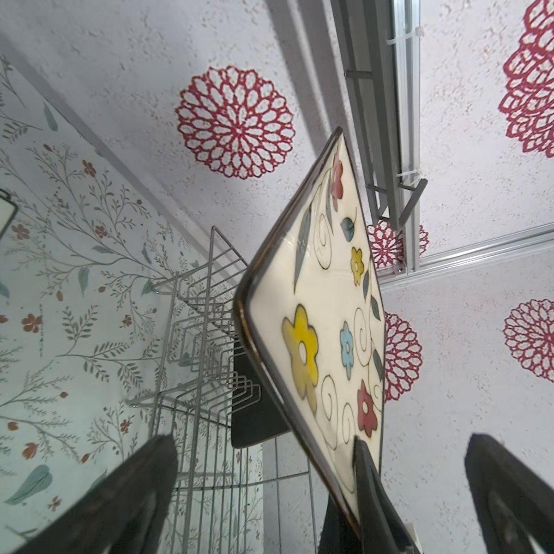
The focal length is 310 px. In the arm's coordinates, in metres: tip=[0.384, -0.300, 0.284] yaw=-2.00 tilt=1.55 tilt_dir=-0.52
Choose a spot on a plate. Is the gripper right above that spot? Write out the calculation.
Plate: at (326, 312)
Where the gripper would land: left of the picture
Error right in the picture ≈ 0.022 m
Error up in the picture ≈ 0.091 m
Picture right, in the arm's axes = (cos(yaw), sin(yaw)) = (cos(-2.00), sin(-2.00)) = (-0.416, -0.909)
Picture up, in the arm's axes = (-sin(yaw), cos(yaw)) = (0.909, -0.416)
Move = error right × picture right + error up × picture up = 0.022 × (-0.416, -0.909) + 0.091 × (0.909, -0.416) = (0.074, -0.058) m
New position = tip + move = (0.384, -0.300) + (0.074, -0.058) = (0.458, -0.358) m
Length of the move = √(0.074² + (-0.058)²) = 0.094 m
Lined up (within 0.02 m)? 0.094 ≥ 0.02, so no
